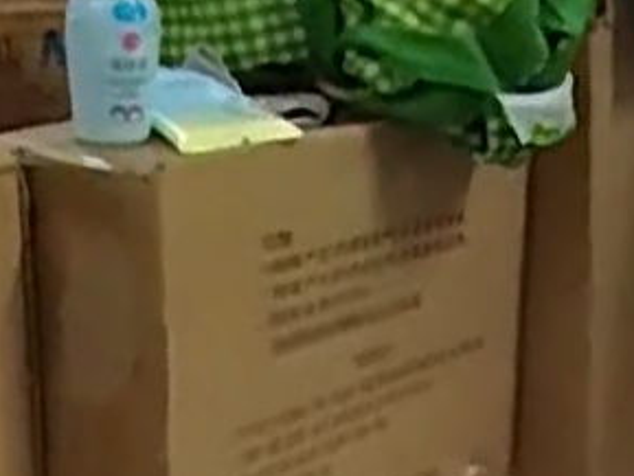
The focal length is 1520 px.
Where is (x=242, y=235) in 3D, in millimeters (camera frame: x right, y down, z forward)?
(-31, -1, 626)

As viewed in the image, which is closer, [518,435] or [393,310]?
[393,310]

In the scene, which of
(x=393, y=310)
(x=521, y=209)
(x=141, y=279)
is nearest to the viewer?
(x=141, y=279)

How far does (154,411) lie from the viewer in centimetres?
60.7

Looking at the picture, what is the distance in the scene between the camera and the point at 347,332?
2.270ft

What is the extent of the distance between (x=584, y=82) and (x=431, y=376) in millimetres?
170

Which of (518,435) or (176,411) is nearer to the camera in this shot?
(176,411)

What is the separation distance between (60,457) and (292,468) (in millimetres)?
114

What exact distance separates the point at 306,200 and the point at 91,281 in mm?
106

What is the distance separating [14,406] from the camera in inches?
23.88

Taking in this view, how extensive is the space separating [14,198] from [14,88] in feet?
0.841

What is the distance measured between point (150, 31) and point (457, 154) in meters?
0.166

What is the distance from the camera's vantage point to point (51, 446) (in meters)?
0.613

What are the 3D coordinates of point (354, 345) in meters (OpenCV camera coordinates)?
(0.017, 0.049, 0.698)

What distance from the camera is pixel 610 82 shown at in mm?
788

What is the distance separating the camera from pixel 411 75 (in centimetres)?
67.1

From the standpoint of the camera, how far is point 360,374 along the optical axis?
70.5 centimetres

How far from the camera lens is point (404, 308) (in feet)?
2.372

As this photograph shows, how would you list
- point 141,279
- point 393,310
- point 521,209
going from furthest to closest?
point 521,209 → point 393,310 → point 141,279

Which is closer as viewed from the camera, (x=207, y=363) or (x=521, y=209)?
(x=207, y=363)

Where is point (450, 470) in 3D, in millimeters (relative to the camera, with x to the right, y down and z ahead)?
(66, 116, 768)

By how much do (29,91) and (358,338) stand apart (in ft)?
0.905

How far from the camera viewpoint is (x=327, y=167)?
0.665 metres
